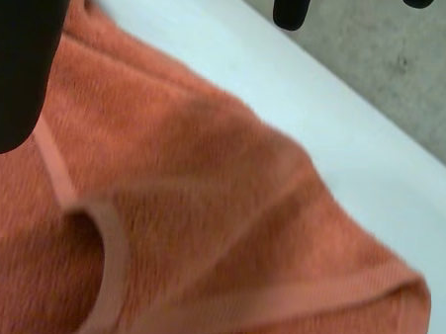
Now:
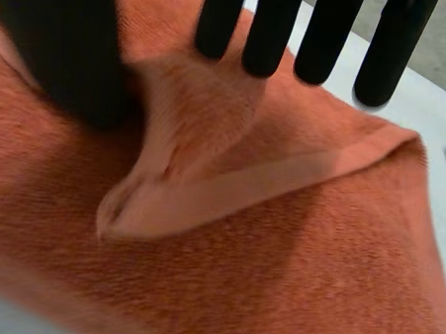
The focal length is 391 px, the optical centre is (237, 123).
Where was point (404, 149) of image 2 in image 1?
[408, 290]
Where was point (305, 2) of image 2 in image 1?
[357, 94]
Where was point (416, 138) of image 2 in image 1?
[419, 282]
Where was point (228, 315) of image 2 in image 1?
out of view
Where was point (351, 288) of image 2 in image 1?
out of view
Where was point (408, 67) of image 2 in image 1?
out of view
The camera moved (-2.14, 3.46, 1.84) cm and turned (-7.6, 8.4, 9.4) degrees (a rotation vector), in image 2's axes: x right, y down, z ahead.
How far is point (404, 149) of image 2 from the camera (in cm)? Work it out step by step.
Match in image 1: (408, 290)
Lens distortion: small
With the camera's turn undone = (408, 290) rotated by (7.6, -8.4, -9.4) degrees = (356, 202)
Parallax in y = 202 - 149 = 53 px
Pixels from centre = 202 - 123 = 79 px
Depth = (focal length · move down - pixels from centre · move ahead) / parallax = (391 · 3.46 - 79 · 1.84) / 53 = (1352.86 - 145.36) / 53 = 1207.5 / 53 = 22.8 cm
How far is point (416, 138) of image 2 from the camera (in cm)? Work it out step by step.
Match in image 1: (419, 282)
Lens distortion: small
With the camera's turn undone = (419, 282) rotated by (7.6, -8.4, -9.4) degrees = (365, 193)
Parallax in y = 193 - 138 = 55 px
Pixels from centre = 193 - 123 = 70 px
Depth = (focal length · move down - pixels from centre · move ahead) / parallax = (391 · 3.46 - 70 · 1.84) / 55 = (1352.86 - 128.8) / 55 = 1224.06 / 55 = 22.3 cm
